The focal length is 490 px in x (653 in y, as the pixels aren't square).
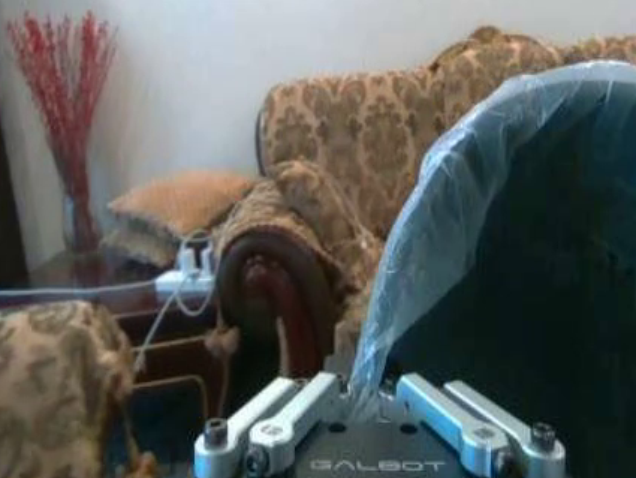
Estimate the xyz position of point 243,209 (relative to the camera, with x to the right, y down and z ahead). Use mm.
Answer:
(-231, -72, 1524)

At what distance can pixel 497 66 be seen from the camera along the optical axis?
1.899 metres

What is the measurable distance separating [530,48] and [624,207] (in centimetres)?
190.4

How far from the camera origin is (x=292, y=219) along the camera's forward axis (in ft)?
4.686

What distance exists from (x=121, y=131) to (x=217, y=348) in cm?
113.3

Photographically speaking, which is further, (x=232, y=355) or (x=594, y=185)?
(x=232, y=355)

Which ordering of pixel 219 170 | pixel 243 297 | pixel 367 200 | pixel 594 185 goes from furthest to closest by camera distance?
pixel 219 170
pixel 367 200
pixel 243 297
pixel 594 185

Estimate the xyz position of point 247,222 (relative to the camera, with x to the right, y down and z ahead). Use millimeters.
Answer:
(-196, -37, 1378)

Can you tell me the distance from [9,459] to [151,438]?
2.620 feet

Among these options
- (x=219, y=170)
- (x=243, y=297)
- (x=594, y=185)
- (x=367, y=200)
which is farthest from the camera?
(x=219, y=170)

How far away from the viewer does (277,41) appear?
6.934 feet

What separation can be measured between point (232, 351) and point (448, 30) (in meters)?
1.454

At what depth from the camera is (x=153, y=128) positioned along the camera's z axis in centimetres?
216.0

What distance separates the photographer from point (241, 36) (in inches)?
82.96

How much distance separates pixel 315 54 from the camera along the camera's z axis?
2126 mm

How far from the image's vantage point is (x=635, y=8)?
6.967 ft

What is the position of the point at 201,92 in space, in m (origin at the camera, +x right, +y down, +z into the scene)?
(-0.512, -0.488, 2.139)

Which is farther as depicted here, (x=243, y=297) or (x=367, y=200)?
(x=367, y=200)

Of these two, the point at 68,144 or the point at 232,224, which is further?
the point at 68,144

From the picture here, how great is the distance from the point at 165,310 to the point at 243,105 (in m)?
0.943

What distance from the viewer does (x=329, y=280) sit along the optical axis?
1430 millimetres

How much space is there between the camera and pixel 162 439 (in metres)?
1.594

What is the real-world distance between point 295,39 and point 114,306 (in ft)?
3.748
